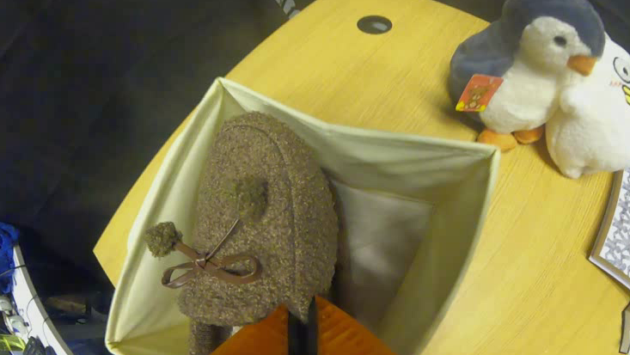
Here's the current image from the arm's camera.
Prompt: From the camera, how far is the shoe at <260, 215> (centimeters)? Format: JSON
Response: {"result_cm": 14}

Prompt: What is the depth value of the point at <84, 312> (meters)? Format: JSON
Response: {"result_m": 0.74}

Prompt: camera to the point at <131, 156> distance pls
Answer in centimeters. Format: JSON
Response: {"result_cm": 72}

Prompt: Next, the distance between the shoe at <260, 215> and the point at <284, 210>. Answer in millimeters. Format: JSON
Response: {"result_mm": 13}

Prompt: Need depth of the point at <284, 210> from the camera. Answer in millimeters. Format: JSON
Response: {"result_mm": 142}

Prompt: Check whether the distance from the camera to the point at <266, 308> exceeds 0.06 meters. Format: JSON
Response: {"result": true}

